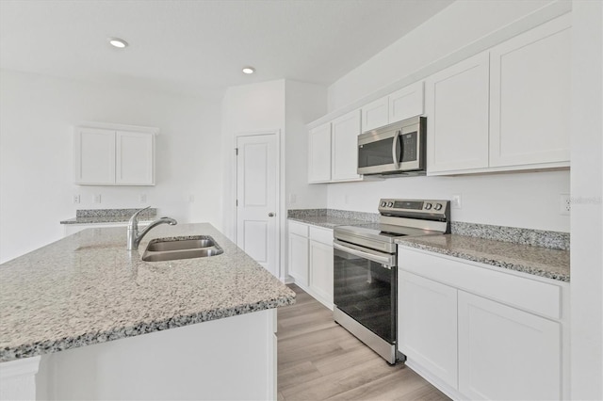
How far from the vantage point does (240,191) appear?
3.94 meters

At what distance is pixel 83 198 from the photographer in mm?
3773

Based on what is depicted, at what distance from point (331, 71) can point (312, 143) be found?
0.91 m

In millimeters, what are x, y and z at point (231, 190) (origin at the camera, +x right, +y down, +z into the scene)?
(-991, -140, 3996)

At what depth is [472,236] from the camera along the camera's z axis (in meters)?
2.03

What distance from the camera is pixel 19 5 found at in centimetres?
225

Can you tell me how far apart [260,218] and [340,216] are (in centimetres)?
109

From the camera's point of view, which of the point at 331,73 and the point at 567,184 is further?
the point at 331,73

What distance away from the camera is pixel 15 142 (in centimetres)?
349

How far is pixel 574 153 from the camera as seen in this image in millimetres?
1122

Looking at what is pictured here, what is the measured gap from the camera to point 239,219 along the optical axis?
155 inches

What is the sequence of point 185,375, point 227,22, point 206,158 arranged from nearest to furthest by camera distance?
point 185,375
point 227,22
point 206,158

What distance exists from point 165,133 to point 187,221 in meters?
1.37

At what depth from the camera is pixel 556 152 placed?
1369mm

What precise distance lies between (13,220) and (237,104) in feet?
10.3

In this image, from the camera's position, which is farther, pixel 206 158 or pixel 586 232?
pixel 206 158

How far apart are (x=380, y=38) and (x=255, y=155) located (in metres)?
2.03

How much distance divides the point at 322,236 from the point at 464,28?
211 cm

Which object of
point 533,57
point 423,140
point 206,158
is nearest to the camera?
point 533,57

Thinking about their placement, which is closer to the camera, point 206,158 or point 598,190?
point 598,190

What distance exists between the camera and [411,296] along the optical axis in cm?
182

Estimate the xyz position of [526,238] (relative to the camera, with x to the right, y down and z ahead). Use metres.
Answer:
(1.38, 0.23, 1.74)

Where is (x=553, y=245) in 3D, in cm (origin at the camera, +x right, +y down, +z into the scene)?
(144, 26, 162)
